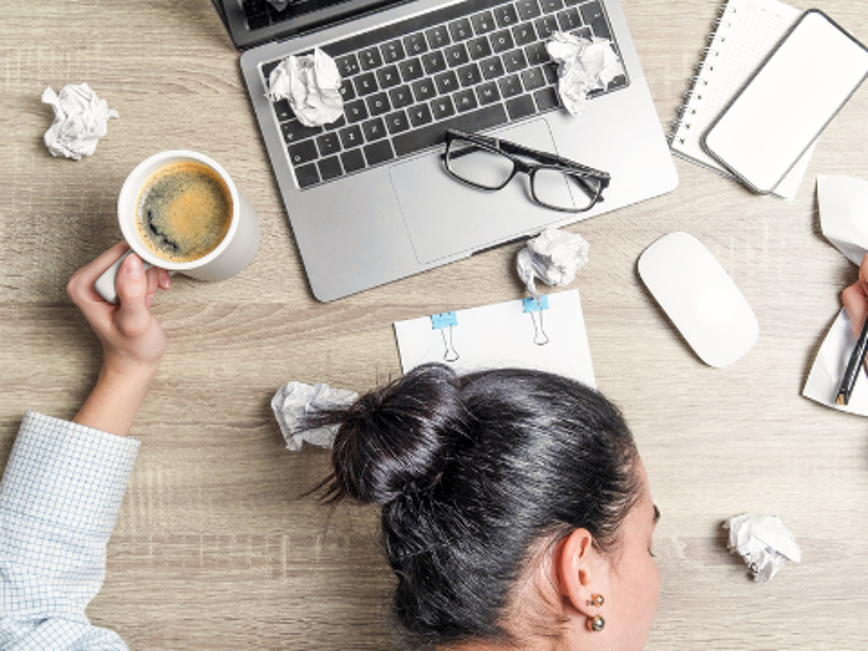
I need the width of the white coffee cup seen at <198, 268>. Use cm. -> Approx. 8.9 cm
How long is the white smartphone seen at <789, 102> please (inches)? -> Approx. 5.5 in
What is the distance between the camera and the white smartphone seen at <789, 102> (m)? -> Approx. 0.763 m
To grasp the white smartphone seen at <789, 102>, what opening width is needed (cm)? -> Approx. 6.9 cm
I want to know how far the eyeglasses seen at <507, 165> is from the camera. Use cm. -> Approx. 75.5 cm
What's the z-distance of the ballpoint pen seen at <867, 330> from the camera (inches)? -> Approx. 29.4 in
